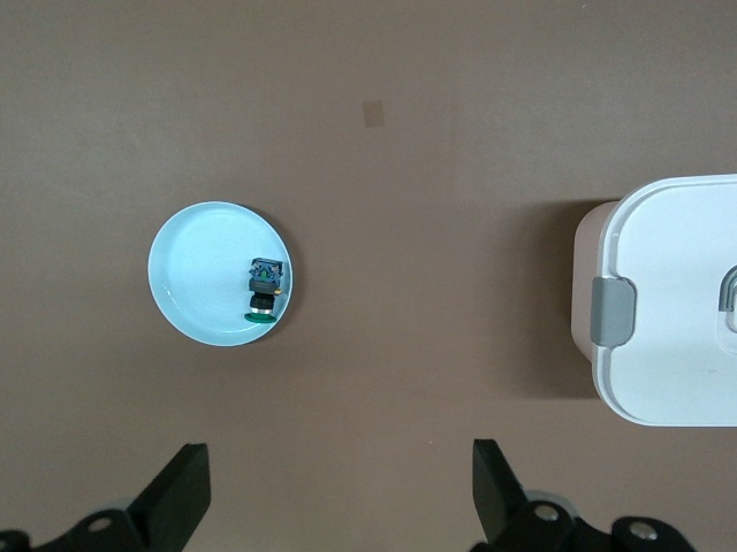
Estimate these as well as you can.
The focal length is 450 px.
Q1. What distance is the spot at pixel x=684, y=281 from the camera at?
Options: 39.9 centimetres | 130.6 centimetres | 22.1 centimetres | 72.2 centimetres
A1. 39.9 centimetres

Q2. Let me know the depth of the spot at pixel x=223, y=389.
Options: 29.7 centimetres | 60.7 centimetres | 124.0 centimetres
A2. 60.7 centimetres

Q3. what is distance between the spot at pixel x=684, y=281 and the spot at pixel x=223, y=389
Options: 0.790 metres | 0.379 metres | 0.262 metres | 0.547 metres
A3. 0.547 metres

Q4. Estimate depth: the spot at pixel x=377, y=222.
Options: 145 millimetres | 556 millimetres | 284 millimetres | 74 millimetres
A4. 556 millimetres

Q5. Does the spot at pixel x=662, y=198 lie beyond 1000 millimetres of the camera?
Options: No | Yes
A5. No

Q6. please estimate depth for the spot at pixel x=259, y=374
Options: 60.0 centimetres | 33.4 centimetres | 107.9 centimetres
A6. 60.0 centimetres

